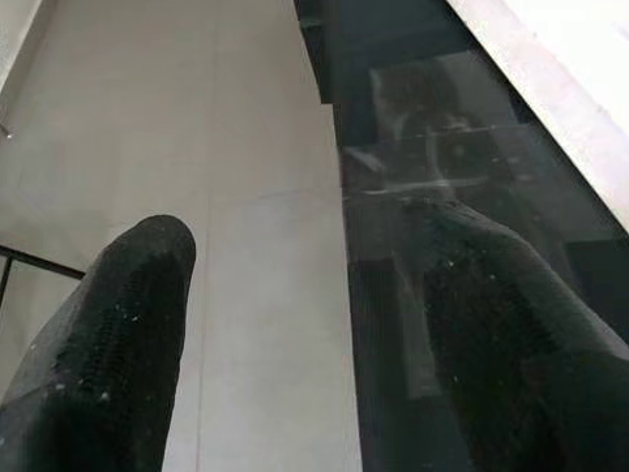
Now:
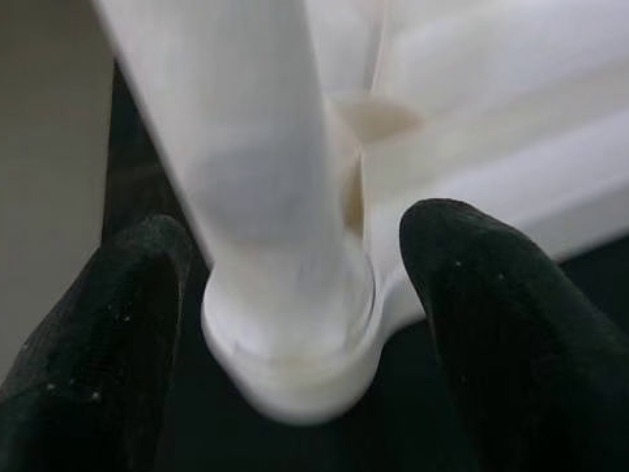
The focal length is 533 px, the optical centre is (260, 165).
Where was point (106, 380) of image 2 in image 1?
on the gripper
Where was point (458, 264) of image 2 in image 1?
on the gripper
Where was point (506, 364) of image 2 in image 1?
on the gripper
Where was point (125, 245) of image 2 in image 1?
on the gripper
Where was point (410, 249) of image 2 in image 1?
on the gripper
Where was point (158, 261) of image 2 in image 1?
on the gripper
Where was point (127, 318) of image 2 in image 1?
on the gripper
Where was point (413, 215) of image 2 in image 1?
on the gripper
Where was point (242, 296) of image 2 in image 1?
out of view
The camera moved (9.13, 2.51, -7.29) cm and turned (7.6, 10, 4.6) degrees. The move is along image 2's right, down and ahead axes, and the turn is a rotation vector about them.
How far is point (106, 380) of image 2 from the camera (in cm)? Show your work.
In image 1: it moves with the camera, so can't triangulate
Depth: about 6.2 cm
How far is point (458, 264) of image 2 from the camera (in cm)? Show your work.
In image 1: it moves with the camera, so can't triangulate
Depth: about 7.8 cm
